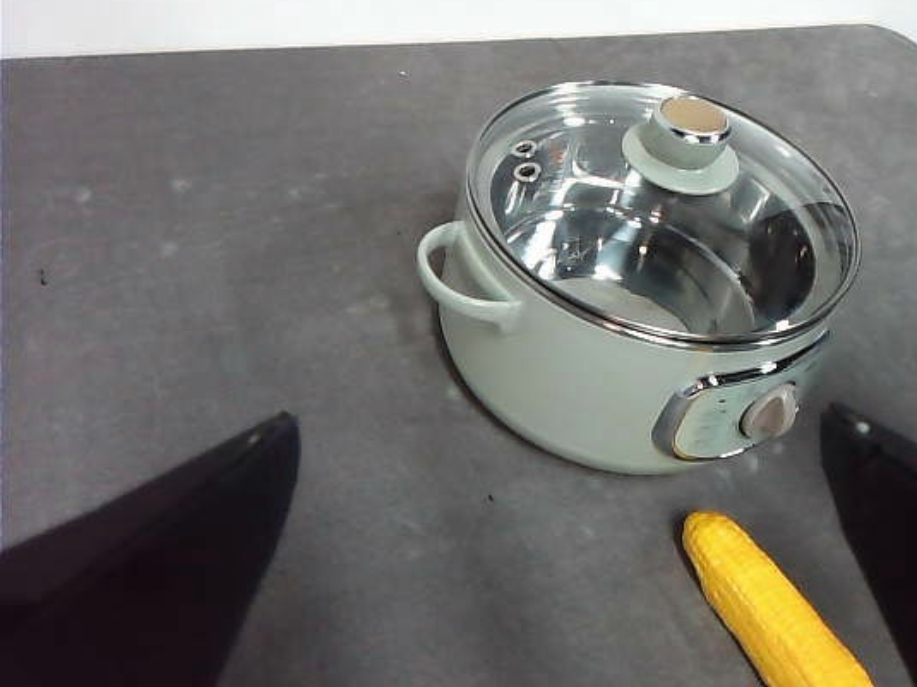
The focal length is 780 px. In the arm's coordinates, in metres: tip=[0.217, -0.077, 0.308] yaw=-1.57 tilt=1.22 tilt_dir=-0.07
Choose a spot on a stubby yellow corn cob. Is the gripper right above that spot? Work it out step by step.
Stubby yellow corn cob: at (794, 651)
Going straight down, the gripper lands: below the image
Offset right in the image ~ 0.165 m
Offset up in the image ~ 0.087 m
Image right, in the arm's axes = (cos(yaw), sin(yaw)) = (cos(-1.57), sin(-1.57)) = (0.001, -1.000)
Image up, in the arm's axes = (-sin(yaw), cos(yaw)) = (1.000, 0.001)
Move = offset right * image right + offset up * image up = 0.165 * (0.001, -1.000) + 0.087 * (1.000, 0.001) = (0.087, -0.165) m
New position = tip + move = (0.217, -0.077) + (0.087, -0.165) = (0.304, -0.242) m
Length of the move = sqrt(0.087**2 + (-0.165)**2) = 0.187 m
Lined up (within 0.02 m)? 0.187 >= 0.02, so no
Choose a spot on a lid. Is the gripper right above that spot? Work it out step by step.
Lid: at (653, 180)
Going straight down, the gripper lands: below the image
Offset right in the image ~ 0.075 m
Offset up in the image ~ 0.278 m
Image right, in the arm's axes = (cos(yaw), sin(yaw)) = (cos(-1.57), sin(-1.57)) = (0.001, -1.000)
Image up, in the arm's axes = (-sin(yaw), cos(yaw)) = (1.000, 0.001)
Move = offset right * image right + offset up * image up = 0.075 * (0.001, -1.000) + 0.278 * (1.000, 0.001) = (0.278, -0.075) m
New position = tip + move = (0.217, -0.077) + (0.278, -0.075) = (0.495, -0.152) m
Length of the move = sqrt(0.278**2 + (-0.075)**2) = 0.288 m
Lined up (within 0.02 m)? 0.288 >= 0.02, so no
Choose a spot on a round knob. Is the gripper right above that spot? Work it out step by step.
Round knob: at (772, 413)
Going straight down, the gripper lands: below the image
Offset right in the image ~ 0.157 m
Offset up in the image ~ 0.193 m
Image right, in the arm's axes = (cos(yaw), sin(yaw)) = (cos(-1.57), sin(-1.57)) = (0.001, -1.000)
Image up, in the arm's axes = (-sin(yaw), cos(yaw)) = (1.000, 0.001)
Move = offset right * image right + offset up * image up = 0.157 * (0.001, -1.000) + 0.193 * (1.000, 0.001) = (0.193, -0.157) m
New position = tip + move = (0.217, -0.077) + (0.193, -0.157) = (0.410, -0.234) m
Length of the move = sqrt(0.193**2 + (-0.157)**2) = 0.249 m
Lined up (within 0.02 m)? 0.249 >= 0.02, so no
